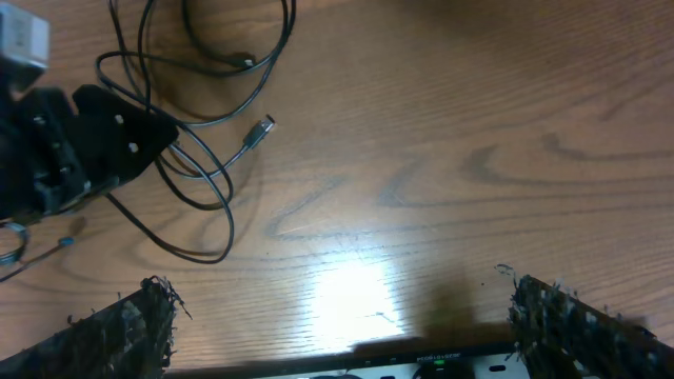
How far off is point column 256, row 238 from whoever took this picture?
[a] 40.0 cm [b] 25.4 cm
Answer: a
How far away from the viewer does point column 98, row 338 sit?
[a] 6.7 cm [b] 54.0 cm [c] 13.4 cm [d] 26.9 cm
Answer: a
Point column 499, row 213 nearer to the lens than point column 133, row 64?
[a] Yes [b] No
Answer: a
